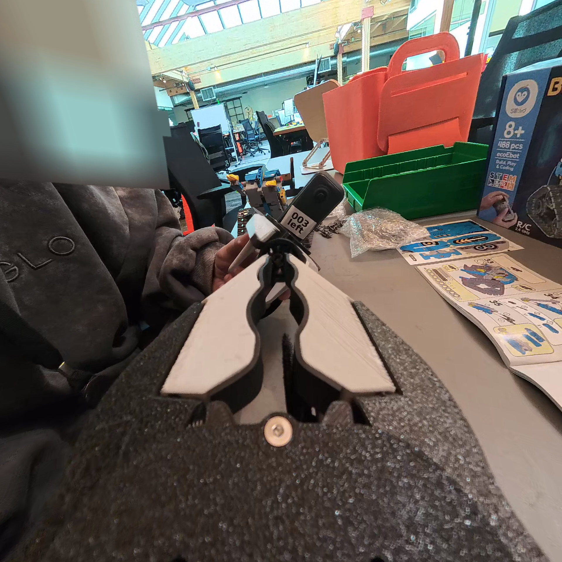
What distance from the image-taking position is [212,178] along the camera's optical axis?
1.452m

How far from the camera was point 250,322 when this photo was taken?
0.285ft

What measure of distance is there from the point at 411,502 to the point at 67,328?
0.350m

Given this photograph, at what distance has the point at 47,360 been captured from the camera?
0.241 meters

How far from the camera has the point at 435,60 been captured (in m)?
2.310

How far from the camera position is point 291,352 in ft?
0.925

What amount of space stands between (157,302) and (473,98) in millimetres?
855

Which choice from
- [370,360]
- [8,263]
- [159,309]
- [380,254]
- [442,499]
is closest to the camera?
[442,499]

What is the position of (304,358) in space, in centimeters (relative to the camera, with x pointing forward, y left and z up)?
(7.3, -0.7, -2.4)

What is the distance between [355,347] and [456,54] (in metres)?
0.822

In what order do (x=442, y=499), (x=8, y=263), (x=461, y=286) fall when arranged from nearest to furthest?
(x=442, y=499) < (x=8, y=263) < (x=461, y=286)

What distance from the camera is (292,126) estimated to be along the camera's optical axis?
2.591m

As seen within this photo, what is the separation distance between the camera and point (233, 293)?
0.327 ft

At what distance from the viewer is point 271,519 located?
4.0 centimetres

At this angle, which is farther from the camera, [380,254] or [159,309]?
[380,254]

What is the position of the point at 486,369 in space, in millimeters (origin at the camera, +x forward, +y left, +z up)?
(225, -197, -85)

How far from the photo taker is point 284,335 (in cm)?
30.6

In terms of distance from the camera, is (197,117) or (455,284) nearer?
(455,284)

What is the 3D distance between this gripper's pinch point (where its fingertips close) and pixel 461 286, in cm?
29.4

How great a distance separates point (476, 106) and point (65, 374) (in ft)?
5.527

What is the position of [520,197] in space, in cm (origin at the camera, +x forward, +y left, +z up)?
(37.8, -38.4, 13.4)

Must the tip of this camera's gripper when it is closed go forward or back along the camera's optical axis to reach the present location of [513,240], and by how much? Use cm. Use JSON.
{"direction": "forward", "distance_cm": 23.4}

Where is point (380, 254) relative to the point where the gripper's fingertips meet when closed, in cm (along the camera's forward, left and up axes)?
(27.2, -18.0, 3.3)

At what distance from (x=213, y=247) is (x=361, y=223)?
274mm

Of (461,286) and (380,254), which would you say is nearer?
(461,286)

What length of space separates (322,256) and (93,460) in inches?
16.97

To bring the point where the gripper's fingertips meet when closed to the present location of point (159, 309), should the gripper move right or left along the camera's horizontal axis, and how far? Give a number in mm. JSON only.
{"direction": "left", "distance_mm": 194}
